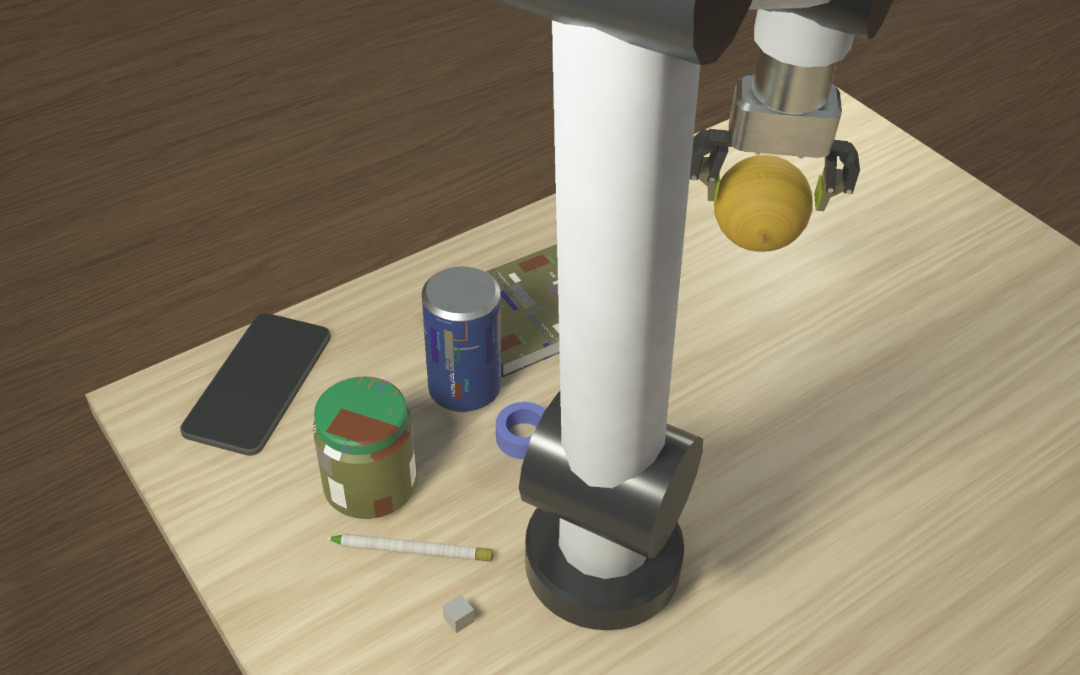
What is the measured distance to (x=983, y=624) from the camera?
0.92 m

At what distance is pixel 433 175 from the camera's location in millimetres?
2442

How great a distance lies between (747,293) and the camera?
117.4 cm

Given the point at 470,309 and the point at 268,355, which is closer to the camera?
the point at 470,309

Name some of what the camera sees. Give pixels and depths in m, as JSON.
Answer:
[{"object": "cube", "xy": [458, 613], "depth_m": 0.893}]

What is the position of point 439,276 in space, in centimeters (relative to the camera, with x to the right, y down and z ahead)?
(-8.5, -5.2, 100.2)

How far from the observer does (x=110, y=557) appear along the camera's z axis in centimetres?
177.6

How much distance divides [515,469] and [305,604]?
210 millimetres

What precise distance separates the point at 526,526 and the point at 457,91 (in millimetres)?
1837

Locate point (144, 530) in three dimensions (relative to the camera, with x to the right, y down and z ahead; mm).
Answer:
(-603, 294, 1811)

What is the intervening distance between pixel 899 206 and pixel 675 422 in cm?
40.8

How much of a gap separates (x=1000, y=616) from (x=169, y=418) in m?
0.71

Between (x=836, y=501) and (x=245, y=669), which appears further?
(x=836, y=501)

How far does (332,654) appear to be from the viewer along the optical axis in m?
0.89

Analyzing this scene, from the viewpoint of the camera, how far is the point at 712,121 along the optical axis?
2.60 metres

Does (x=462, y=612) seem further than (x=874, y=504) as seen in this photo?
No

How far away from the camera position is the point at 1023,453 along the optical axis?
1.04 m

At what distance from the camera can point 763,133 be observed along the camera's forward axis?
0.93 meters
